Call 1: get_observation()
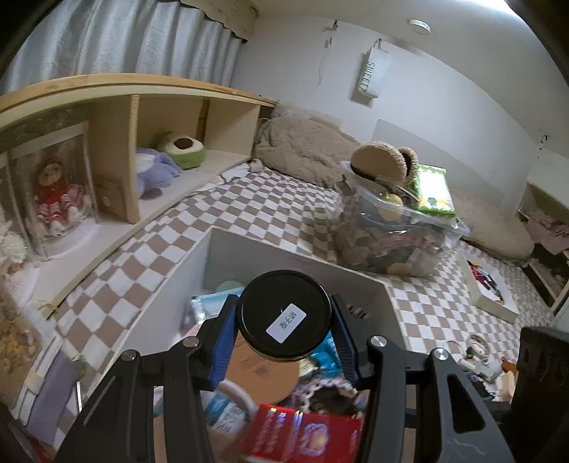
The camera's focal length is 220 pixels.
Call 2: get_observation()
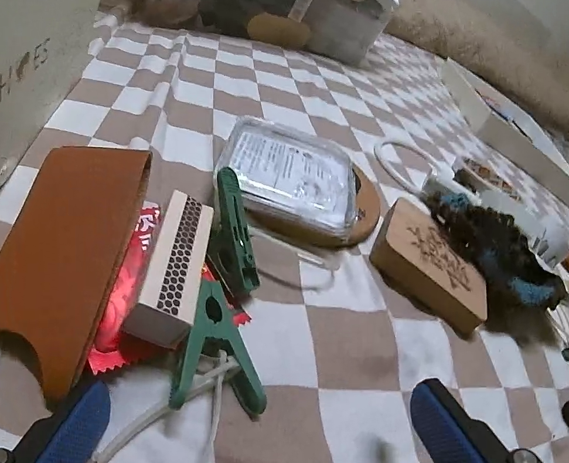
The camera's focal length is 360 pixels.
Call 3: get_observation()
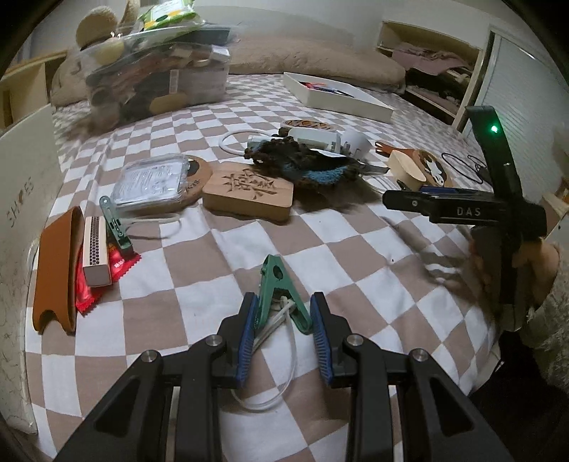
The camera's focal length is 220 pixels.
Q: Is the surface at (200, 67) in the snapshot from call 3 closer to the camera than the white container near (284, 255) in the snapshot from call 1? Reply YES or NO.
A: NO.
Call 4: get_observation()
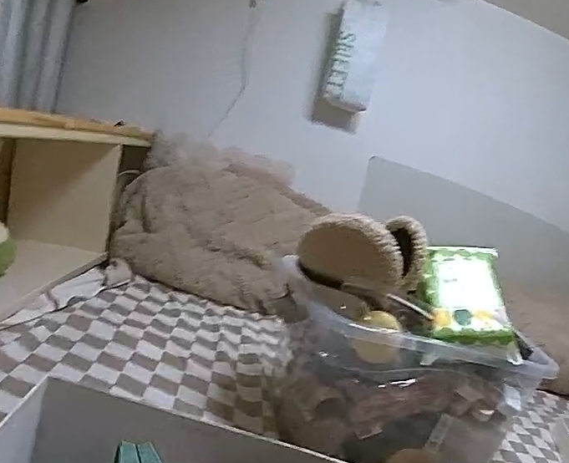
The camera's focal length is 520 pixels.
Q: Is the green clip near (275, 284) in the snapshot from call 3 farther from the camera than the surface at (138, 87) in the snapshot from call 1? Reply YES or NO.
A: NO.
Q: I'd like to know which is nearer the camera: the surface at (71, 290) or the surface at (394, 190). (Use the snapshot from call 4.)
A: surface at (71, 290)
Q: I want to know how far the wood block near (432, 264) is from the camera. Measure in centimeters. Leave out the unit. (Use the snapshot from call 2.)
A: 18.0
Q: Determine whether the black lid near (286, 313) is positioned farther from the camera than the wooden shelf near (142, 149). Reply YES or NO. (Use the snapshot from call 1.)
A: NO.
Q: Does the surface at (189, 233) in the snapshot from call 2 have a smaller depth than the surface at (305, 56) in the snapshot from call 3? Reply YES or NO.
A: YES.
